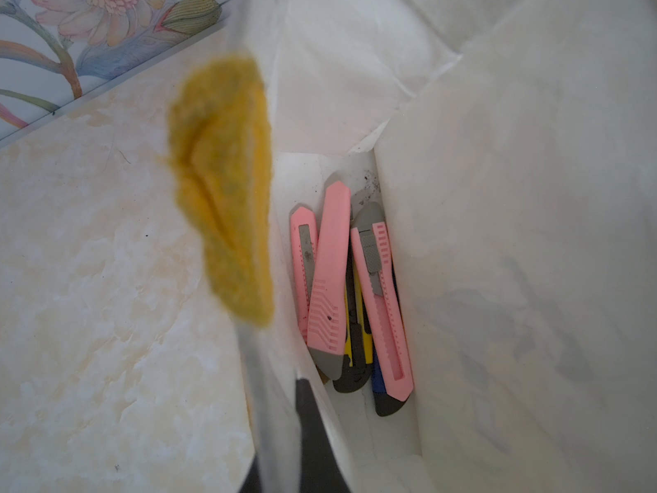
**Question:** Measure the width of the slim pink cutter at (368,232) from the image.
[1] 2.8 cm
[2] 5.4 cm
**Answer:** [1]

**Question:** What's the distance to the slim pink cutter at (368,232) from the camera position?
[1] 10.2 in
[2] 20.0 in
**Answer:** [1]

